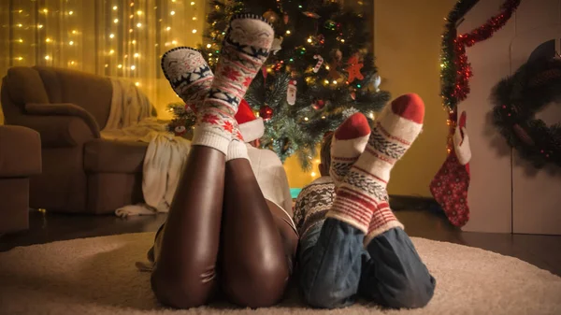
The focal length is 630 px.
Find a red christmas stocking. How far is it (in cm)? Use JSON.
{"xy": [454, 178], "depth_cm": 246.4}
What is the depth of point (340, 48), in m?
2.940
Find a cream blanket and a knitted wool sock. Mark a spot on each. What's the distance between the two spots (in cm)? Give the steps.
Cream blanket: pixel (157, 151), depth ≈ 300.5 cm
Knitted wool sock: pixel (233, 79), depth ≈ 135.0 cm
Gap across the image ≈ 50.1 cm
Depth gap = 300.5 - 135.0 = 165.5 cm
Straight-line distance = √(gap across the image² + depth gap²) = √(50.1² + 165.5²) = 172.9 cm
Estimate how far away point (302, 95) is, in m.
2.911
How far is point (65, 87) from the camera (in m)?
3.363
